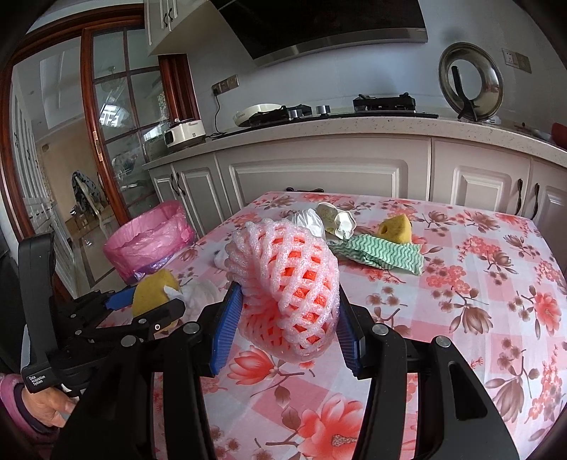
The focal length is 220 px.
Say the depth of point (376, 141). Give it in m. around 0.462 m
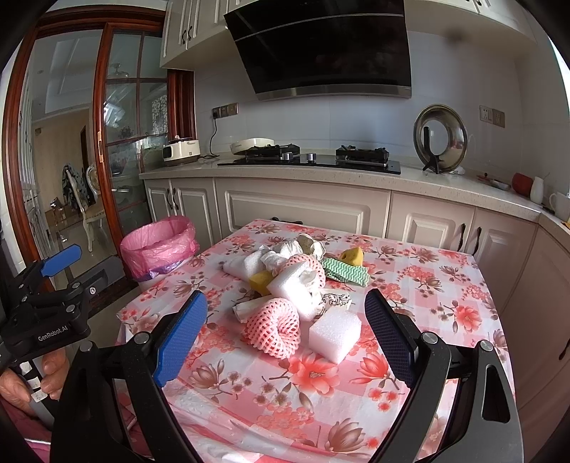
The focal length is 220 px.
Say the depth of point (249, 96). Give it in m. around 1.272 m
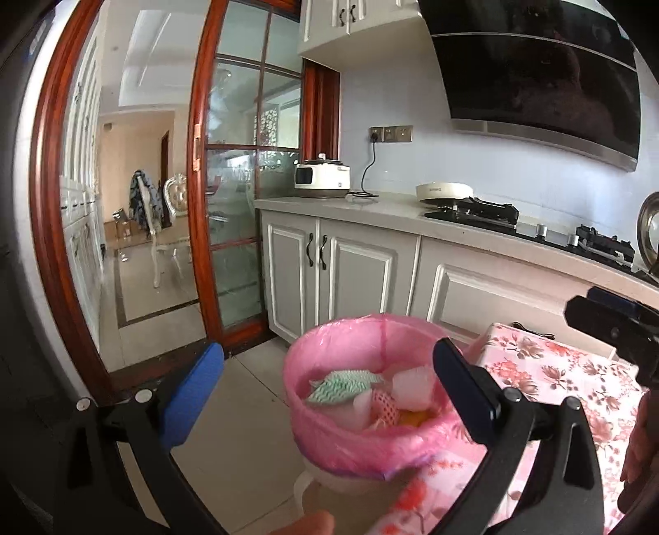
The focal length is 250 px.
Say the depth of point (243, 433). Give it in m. around 0.806 m
